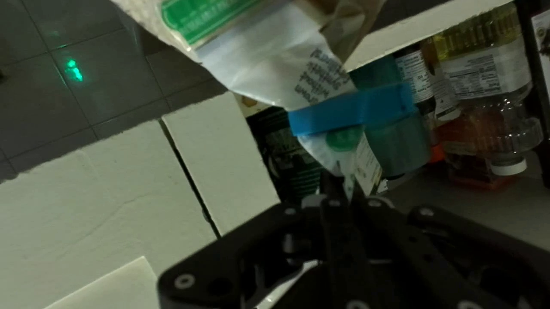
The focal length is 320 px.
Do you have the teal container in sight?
Yes
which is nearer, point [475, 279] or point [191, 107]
Point [475, 279]
